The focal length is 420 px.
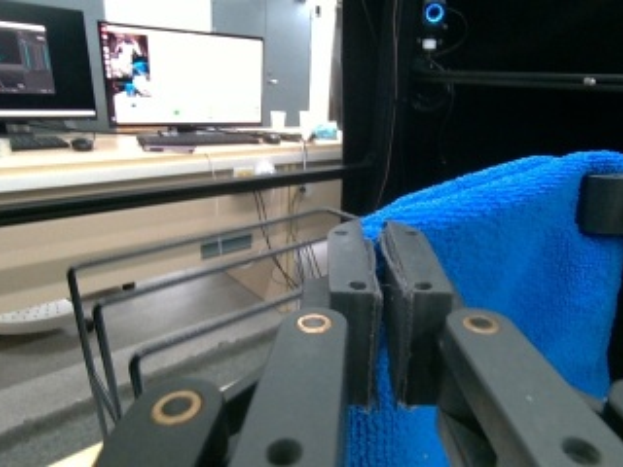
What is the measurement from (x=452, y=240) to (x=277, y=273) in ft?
5.602

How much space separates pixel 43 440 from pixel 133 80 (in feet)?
3.888

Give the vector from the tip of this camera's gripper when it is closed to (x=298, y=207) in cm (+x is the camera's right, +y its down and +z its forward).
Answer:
(-6.4, -11.4, 160.7)

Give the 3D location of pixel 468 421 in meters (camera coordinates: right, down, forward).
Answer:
(0.026, 0.031, 0.068)

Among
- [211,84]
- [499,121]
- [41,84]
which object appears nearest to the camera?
[499,121]

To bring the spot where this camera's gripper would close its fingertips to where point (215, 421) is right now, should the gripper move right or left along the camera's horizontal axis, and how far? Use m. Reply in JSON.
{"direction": "left", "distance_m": 0.027}

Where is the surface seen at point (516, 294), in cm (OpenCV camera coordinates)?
(8.7, 2.6, 17.4)

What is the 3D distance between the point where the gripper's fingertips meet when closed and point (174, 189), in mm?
1028

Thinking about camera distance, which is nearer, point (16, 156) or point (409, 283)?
point (409, 283)

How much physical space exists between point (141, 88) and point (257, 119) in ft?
1.629

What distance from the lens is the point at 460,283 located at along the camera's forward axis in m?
0.153

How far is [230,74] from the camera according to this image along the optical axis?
174.2 cm

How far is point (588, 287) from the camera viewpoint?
0.180 m

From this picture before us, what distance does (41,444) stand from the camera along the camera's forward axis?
1197mm

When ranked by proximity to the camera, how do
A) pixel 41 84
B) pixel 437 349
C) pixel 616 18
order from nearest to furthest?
pixel 437 349, pixel 616 18, pixel 41 84

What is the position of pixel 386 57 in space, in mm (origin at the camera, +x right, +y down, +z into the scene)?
(245, -575, 1366)

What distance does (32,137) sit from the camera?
1420mm

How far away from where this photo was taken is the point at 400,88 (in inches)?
55.70

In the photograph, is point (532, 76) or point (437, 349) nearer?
point (437, 349)

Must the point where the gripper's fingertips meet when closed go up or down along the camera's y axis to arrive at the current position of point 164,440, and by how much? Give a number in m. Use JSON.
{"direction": "down", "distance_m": 0.018}

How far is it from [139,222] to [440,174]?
3.429 feet

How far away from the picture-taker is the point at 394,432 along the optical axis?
96 millimetres

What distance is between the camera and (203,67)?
5.479 ft

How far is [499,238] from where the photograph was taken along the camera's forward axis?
0.156m

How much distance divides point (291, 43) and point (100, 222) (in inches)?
150.40

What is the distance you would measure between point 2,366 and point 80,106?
944 millimetres
